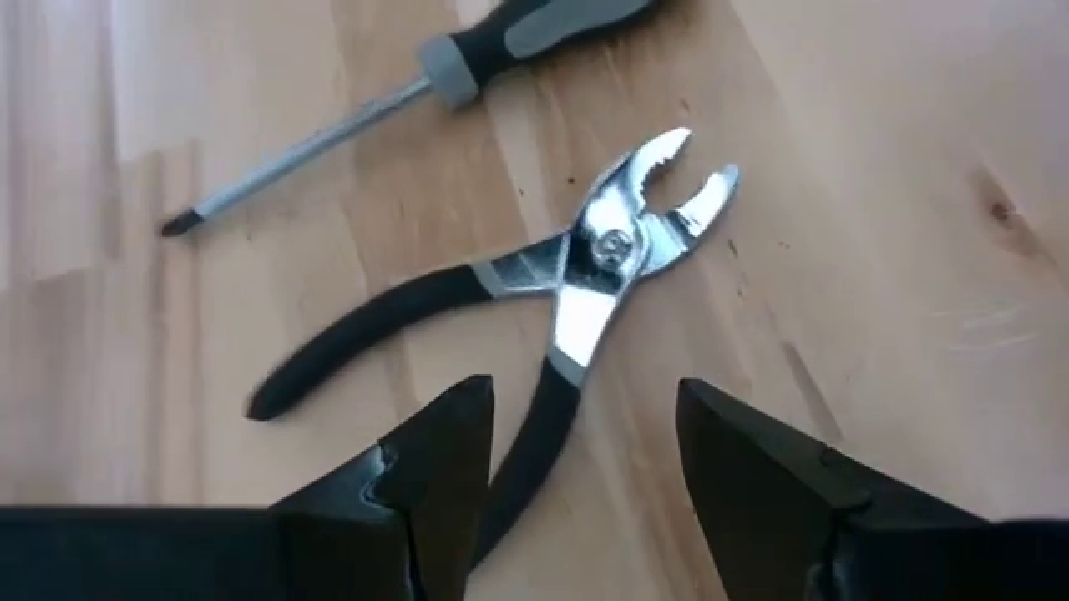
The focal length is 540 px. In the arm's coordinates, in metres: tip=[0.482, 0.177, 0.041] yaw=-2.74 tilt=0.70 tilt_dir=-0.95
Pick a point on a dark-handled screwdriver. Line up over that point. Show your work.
Dark-handled screwdriver: pixel (528, 25)
Where the gripper would land: (602, 416)
Offset right in the picture: about -0.015 m
Offset up in the picture: about 0.112 m
Picture right, in the arm's axes = (cos(yaw), sin(yaw)) = (cos(-2.74), sin(-2.74)) = (-0.920, -0.391)
Picture up, in the arm's axes = (-sin(yaw), cos(yaw)) = (0.391, -0.920)
Move = offset right * picture right + offset up * picture up = -0.015 * (-0.920, -0.391) + 0.112 * (0.391, -0.920) = (0.058, -0.097) m
Target = tip + move = (0.482, 0.177) + (0.058, -0.097) = (0.540, 0.080) m
Distance to move = sqrt(0.058^2 + (-0.097)^2) = 0.113 m
Lined up to begin with (within 0.02 m)? 0.113 >= 0.02, so no
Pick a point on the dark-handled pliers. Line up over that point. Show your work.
Dark-handled pliers: pixel (622, 242)
Where the gripper would land: (602, 416)
Offset right in the picture: about 0.008 m
Offset up in the picture: about 0.047 m
Picture right, in the arm's axes = (cos(yaw), sin(yaw)) = (cos(-2.74), sin(-2.74)) = (-0.920, -0.391)
Picture up, in the arm's axes = (-sin(yaw), cos(yaw)) = (0.391, -0.920)
Move = offset right * picture right + offset up * picture up = 0.008 * (-0.920, -0.391) + 0.047 * (0.391, -0.920) = (0.011, -0.046) m
Target = tip + move = (0.482, 0.177) + (0.011, -0.046) = (0.493, 0.131) m
Distance to move = sqrt(0.011^2 + (-0.046)^2) = 0.047 m
Lined up to begin with (within 0.02 m)? 0.047 >= 0.02, so no
